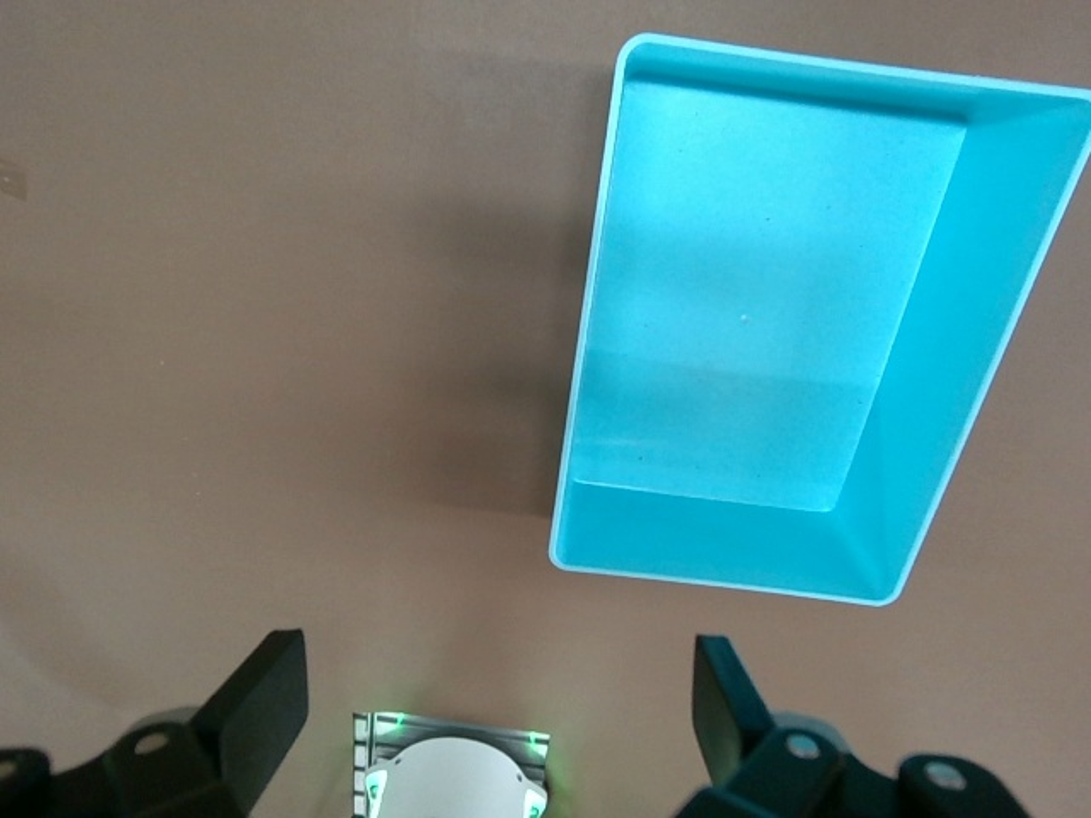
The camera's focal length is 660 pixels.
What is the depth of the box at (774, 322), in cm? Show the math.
Real size ≈ 26.1 cm
Edges: (584, 297), (1002, 353)
Size in the image = √((1002 - 584)² + (353 - 297)²) = 422 px
Depth = focal length · real size / size in the image = 660 · 26.1 / 422 = 40.8 cm
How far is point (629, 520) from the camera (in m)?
0.505
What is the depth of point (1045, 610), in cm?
57.4
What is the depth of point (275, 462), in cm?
54.0
